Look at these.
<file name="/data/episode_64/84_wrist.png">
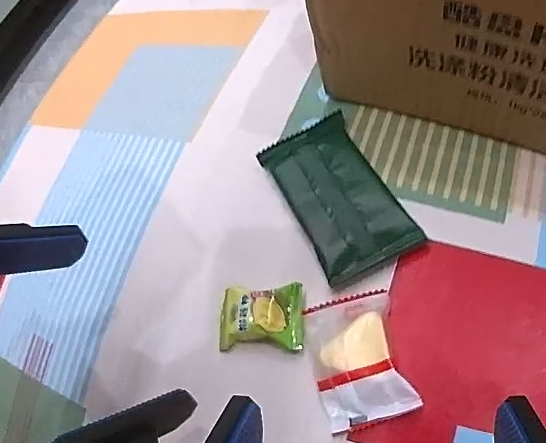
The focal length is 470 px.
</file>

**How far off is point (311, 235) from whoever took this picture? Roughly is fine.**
23cm

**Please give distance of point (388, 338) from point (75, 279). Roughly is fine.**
19cm

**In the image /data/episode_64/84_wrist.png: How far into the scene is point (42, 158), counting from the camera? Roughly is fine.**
33cm

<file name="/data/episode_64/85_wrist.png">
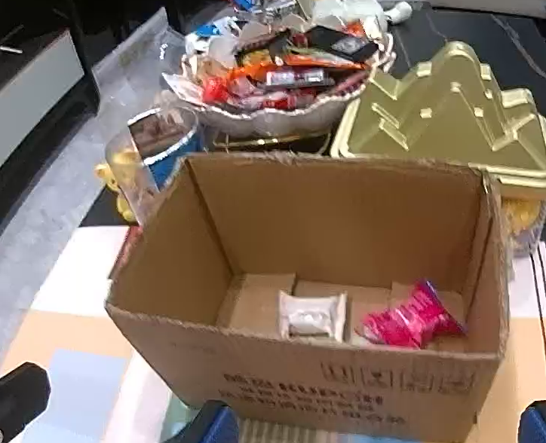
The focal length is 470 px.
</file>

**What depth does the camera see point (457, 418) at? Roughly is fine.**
26cm

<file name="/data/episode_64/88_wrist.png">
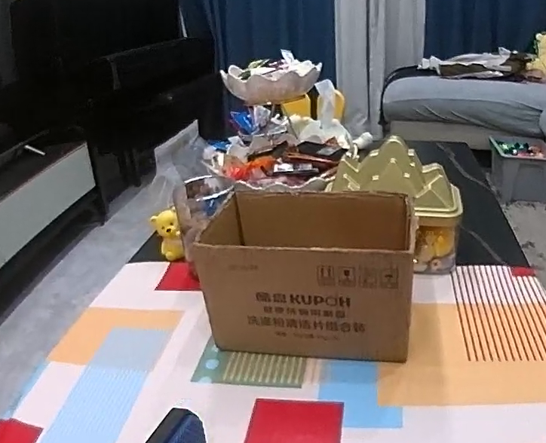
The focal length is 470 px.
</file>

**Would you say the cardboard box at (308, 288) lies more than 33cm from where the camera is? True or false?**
True

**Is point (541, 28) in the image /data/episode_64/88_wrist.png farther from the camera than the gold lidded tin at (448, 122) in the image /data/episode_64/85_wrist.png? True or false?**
True

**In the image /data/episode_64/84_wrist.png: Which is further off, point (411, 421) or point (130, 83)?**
Point (130, 83)

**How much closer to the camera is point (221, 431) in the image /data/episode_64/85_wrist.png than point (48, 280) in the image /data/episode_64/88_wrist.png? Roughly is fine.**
157cm

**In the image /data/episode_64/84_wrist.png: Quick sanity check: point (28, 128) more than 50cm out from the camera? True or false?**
False

